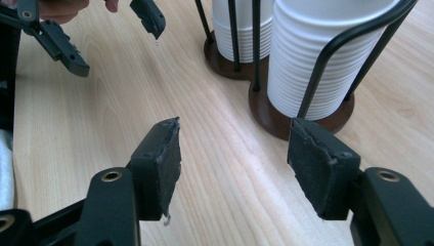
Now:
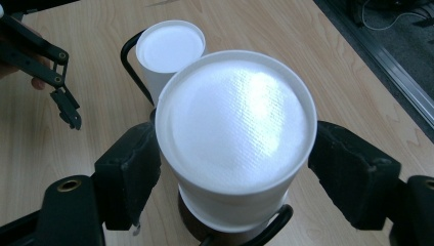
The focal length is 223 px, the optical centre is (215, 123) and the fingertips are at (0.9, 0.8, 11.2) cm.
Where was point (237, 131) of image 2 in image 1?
out of view
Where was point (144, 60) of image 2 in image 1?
out of view
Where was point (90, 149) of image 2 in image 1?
[146, 88]
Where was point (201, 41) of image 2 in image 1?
out of view
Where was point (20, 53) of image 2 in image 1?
out of view
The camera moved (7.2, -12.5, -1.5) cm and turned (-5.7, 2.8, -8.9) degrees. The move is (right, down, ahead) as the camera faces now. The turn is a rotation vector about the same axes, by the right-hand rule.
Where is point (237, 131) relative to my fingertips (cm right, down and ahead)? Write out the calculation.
Match in image 1: out of view, so can't triangulate
Depth by eye ~ 8.5 cm
Right of the camera = (x - centre x) * depth / focal length = (237 - 215) * 8.5 / 223 = 0.8 cm
Down from the camera = (y - centre y) * depth / focal length = (131 - 123) * 8.5 / 223 = 0.3 cm
Offset = (right, down, depth) - fingertips = (0.8, 0.3, 8.5) - (0.9, 0.8, 11.2) = (-0.1, -0.5, -2.7) cm
Between the fingers? maybe
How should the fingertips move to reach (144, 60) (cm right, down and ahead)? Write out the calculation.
Match in image 1: out of view, so can't triangulate
Depth by eye ~ 16.6 cm
Right of the camera = (x - centre x) * depth / focal length = (144 - 215) * 16.6 / 223 = -5.3 cm
Down from the camera = (y - centre y) * depth / focal length = (60 - 123) * 16.6 / 223 = -4.7 cm
Offset = (right, down, depth) - fingertips = (-5.3, -4.7, 16.6) - (0.9, 0.8, 11.2) = (-6.2, -5.5, 5.4) cm
Between the fingers? no
